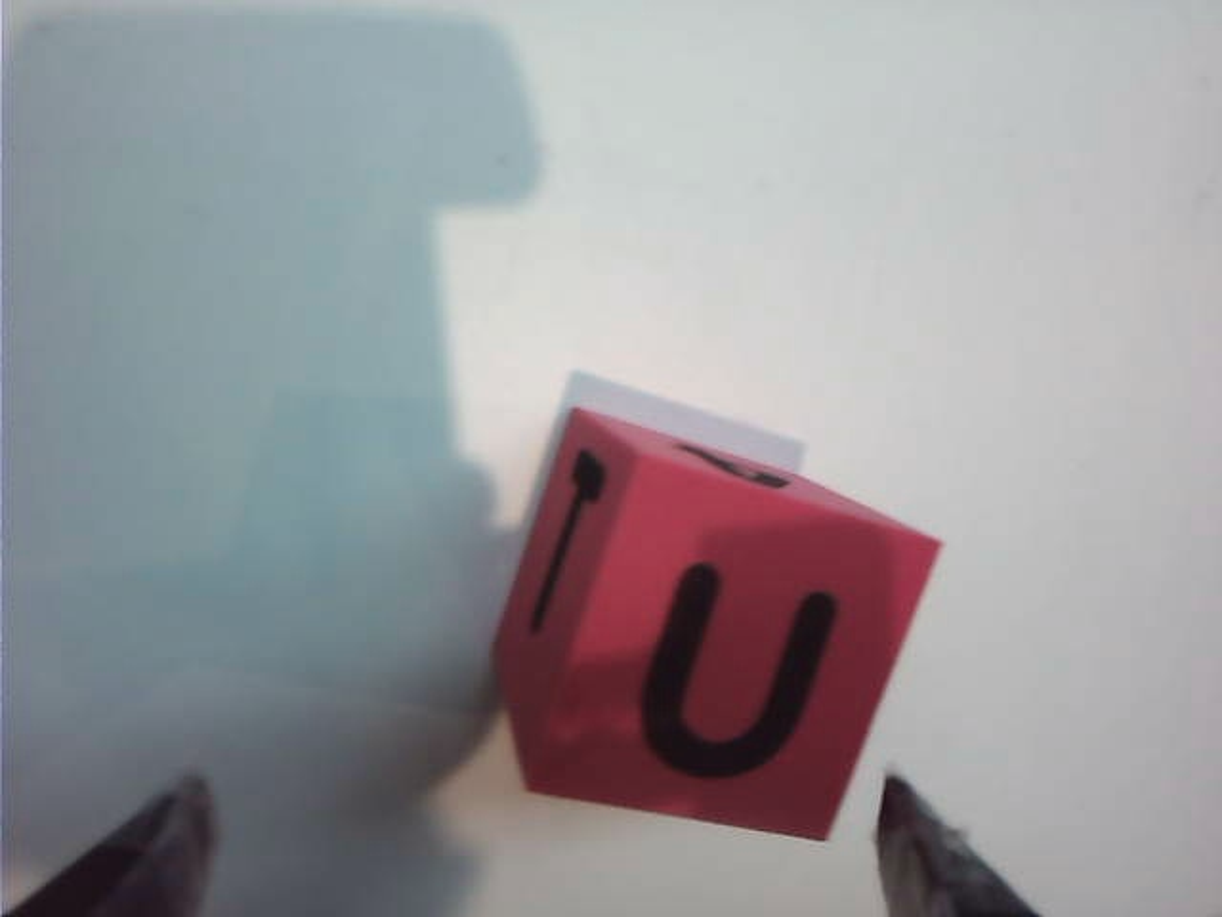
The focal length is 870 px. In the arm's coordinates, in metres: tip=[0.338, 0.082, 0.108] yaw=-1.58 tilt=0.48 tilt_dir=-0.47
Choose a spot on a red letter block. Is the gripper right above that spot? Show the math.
Red letter block: pixel (707, 619)
Where the gripper would land: (503, 646)
Offset right in the picture: about 0.028 m
Offset up in the picture: about 0.010 m
Picture right, in the arm's axes = (cos(yaw), sin(yaw)) = (cos(-1.58), sin(-1.58)) = (-0.009, -1.000)
Picture up, in the arm's axes = (-sin(yaw), cos(yaw)) = (1.000, -0.009)
Move = offset right * picture right + offset up * picture up = 0.028 * (-0.009, -1.000) + 0.010 * (1.000, -0.009) = (0.010, -0.028) m
New position = tip + move = (0.338, 0.082) + (0.010, -0.028) = (0.348, 0.054) m
Distance to move = sqrt(0.010^2 + (-0.028)^2) = 0.030 m
Lined up (within 0.02 m)? 0.030 >= 0.02, so no
